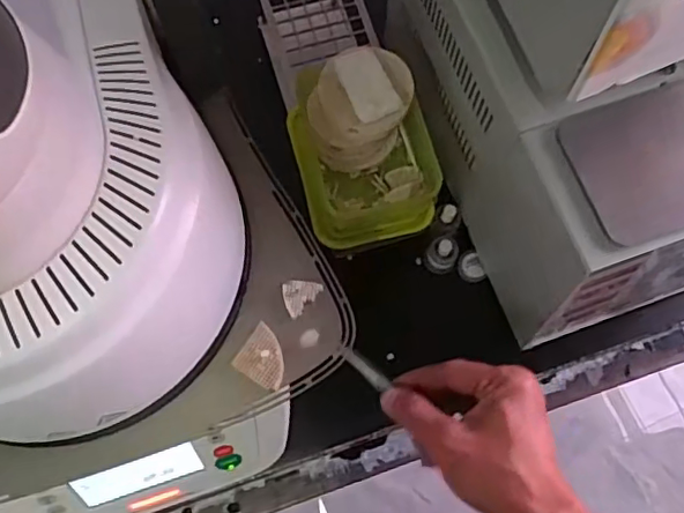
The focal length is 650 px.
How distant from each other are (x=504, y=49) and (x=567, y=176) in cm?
10.5

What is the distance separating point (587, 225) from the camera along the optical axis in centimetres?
43.2

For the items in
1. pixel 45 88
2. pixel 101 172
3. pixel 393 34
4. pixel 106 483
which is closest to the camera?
pixel 45 88

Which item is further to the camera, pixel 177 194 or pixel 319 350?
pixel 319 350

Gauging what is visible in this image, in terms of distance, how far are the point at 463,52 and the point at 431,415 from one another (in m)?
0.278

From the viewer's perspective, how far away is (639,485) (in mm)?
1268

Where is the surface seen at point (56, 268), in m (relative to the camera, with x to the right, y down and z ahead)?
(-0.144, 0.006, 0.326)

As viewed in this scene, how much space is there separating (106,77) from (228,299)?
170 mm

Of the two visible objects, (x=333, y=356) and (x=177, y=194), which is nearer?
(x=177, y=194)

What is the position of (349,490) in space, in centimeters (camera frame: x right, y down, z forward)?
(1.4, 44.7, 123.6)

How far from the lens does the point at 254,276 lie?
489 millimetres

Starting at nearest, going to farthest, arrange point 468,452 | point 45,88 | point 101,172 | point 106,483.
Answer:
point 45,88 < point 101,172 < point 468,452 < point 106,483

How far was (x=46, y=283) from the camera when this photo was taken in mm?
324

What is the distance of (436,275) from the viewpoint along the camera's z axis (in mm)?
631

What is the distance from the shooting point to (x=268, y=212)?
1.653 ft

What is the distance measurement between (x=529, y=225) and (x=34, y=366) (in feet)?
1.152

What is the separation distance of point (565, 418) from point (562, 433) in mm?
31

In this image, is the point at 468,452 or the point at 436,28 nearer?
the point at 468,452

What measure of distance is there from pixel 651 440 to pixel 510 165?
1027 millimetres

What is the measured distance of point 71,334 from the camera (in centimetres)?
32.4

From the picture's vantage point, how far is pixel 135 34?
386 millimetres

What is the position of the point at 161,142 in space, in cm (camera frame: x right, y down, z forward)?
(-10.0, -6.3, 35.7)

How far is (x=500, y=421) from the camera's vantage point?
38.8cm
